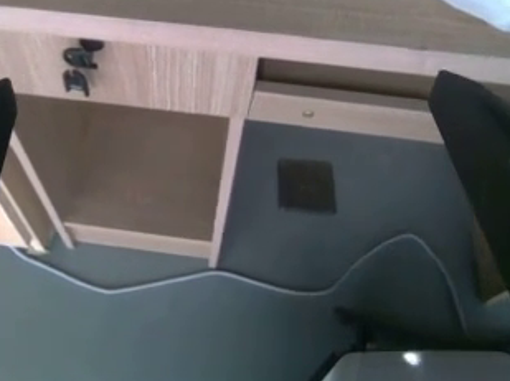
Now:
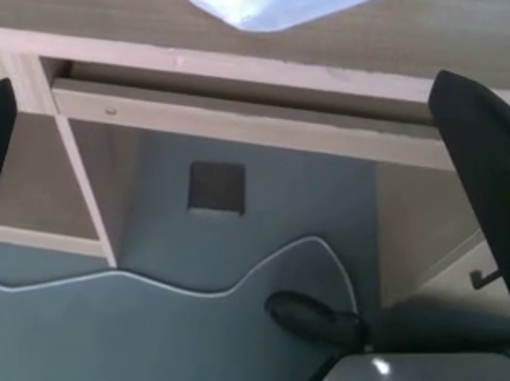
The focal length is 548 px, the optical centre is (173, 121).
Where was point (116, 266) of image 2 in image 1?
[215, 266]
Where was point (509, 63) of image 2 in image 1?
out of view
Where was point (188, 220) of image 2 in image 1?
[282, 218]
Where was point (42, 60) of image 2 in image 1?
[260, 62]
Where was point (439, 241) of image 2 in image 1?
out of view
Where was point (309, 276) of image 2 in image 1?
[410, 272]
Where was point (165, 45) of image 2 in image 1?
[424, 48]
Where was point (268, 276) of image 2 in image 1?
[368, 273]
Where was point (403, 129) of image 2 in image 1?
out of view
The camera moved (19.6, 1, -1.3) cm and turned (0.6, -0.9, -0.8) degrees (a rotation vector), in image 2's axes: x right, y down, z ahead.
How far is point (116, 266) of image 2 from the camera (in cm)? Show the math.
In image 1: (215, 266)
Lens distortion: small
Corrected for the turn = (215, 266) rotated by (-0.6, 0.9, 0.8) degrees = (222, 273)
Parallax in x = 222 - 116 = 106 px
Pixels from centre = 222 - 173 = 49 px
Depth = (focal length * move right - pixels from centre * move ahead) / parallax = (548 * 19.6 - 49 * (-1.3)) / 106 = (10740.8 - (-63.7)) / 106 = 10804.5 / 106 = 101.9 cm
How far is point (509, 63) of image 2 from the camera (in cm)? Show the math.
In image 1: out of view, so can't triangulate
Depth by eye: about 40.6 cm
